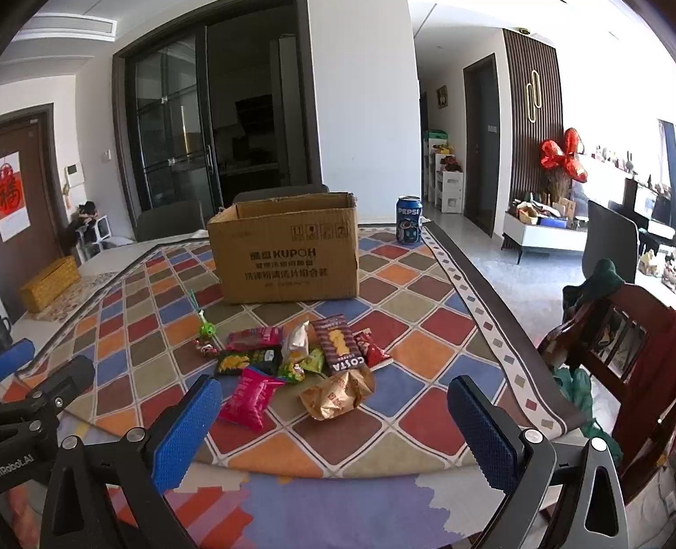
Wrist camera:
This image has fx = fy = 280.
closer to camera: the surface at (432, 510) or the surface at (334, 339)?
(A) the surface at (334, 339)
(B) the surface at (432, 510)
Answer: B
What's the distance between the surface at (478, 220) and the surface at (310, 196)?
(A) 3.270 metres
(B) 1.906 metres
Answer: A
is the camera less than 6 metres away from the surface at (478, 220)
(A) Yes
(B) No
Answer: A
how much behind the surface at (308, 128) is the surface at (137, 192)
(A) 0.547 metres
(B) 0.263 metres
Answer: B
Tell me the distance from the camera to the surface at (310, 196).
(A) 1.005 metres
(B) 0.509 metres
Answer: B
